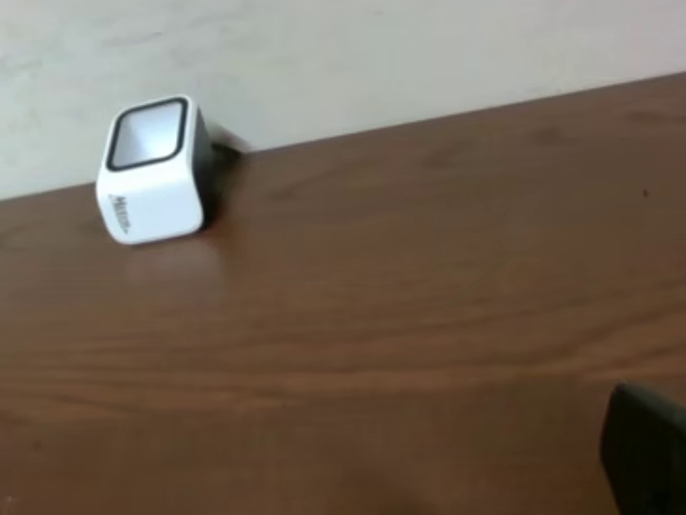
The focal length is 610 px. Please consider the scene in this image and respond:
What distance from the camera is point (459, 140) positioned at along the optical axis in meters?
0.533

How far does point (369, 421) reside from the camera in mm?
310

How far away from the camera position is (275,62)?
54.4 centimetres

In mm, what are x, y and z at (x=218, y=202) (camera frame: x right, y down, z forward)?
(-112, -50, 536)

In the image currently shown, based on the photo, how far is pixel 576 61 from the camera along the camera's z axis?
524 millimetres

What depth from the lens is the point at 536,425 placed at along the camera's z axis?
0.290 metres

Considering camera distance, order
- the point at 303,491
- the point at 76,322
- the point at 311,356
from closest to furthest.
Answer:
the point at 303,491 → the point at 311,356 → the point at 76,322

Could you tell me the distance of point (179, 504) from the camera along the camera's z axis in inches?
11.36

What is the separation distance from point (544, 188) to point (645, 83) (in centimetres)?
17.6

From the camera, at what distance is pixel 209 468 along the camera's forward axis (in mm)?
303

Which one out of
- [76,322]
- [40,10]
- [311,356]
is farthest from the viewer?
[40,10]

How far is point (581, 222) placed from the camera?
40.4 centimetres

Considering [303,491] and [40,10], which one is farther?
[40,10]

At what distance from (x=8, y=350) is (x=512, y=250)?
354mm

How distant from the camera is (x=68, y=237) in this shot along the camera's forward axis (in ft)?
1.791

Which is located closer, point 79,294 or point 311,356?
point 311,356

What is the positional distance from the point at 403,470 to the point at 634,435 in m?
0.204

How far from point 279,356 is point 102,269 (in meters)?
0.207

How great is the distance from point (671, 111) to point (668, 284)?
20.7cm

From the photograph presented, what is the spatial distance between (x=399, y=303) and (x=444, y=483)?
0.409 feet

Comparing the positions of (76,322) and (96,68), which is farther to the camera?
(96,68)

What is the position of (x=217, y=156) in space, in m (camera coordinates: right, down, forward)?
(-0.129, -0.102, 0.606)

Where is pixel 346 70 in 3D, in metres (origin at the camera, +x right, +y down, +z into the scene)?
(0.002, -0.168, 0.543)
